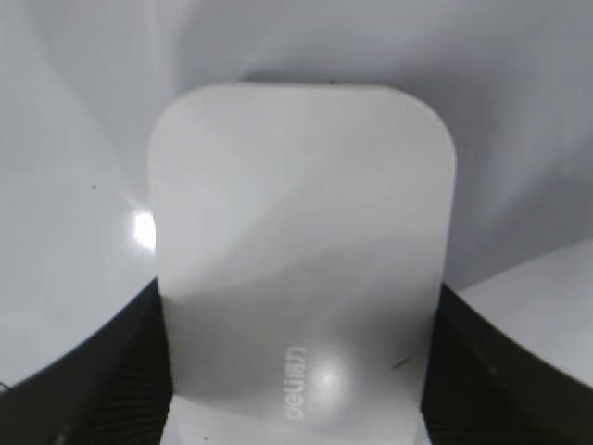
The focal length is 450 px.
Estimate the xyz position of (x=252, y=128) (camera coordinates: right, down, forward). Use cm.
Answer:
(-0.9, -1.5, 8.7)

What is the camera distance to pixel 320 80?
0.358 feet

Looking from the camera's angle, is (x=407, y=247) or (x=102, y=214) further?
(x=102, y=214)

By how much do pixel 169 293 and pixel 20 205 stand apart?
0.062 m

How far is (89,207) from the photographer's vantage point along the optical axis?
0.131m

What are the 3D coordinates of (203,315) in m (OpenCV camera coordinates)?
(-0.021, 0.025, 0.102)

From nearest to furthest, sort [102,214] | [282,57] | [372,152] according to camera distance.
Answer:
1. [372,152]
2. [282,57]
3. [102,214]

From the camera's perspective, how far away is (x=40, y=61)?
0.113 metres

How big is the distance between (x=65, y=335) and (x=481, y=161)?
0.141 meters

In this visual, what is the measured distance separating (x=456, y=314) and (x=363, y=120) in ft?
0.146

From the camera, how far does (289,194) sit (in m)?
0.091

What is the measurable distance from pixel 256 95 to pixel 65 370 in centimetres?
5.8

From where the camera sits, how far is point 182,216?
0.095 m

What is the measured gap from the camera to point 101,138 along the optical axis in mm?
121

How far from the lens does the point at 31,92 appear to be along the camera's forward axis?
0.383ft

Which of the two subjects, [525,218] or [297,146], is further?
[525,218]

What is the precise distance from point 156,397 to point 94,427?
0.029 meters

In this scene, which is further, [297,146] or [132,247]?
[132,247]

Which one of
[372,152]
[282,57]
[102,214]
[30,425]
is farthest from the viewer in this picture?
[102,214]

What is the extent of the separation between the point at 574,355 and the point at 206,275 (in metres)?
0.114

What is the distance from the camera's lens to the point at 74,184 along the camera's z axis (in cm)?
12.8

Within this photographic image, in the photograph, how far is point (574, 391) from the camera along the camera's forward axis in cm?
7.0

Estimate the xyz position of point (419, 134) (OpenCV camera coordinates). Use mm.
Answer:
(23, -13, 86)
